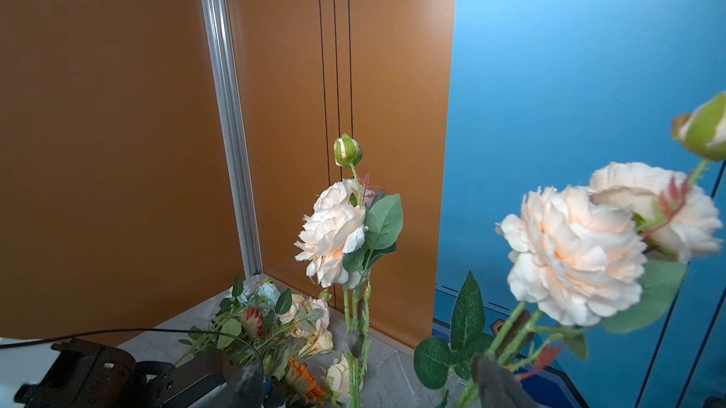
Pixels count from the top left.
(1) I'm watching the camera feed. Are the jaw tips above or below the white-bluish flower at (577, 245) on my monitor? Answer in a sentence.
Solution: In the photo, the jaw tips are below the white-bluish flower at (577, 245).
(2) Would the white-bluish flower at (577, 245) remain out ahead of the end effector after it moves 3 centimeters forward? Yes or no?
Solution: yes
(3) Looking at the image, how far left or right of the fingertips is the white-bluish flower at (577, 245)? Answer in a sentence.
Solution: With respect to the gripper tips, the lateral displacement of the white-bluish flower at (577, 245) is 10.6 centimeters to the right.
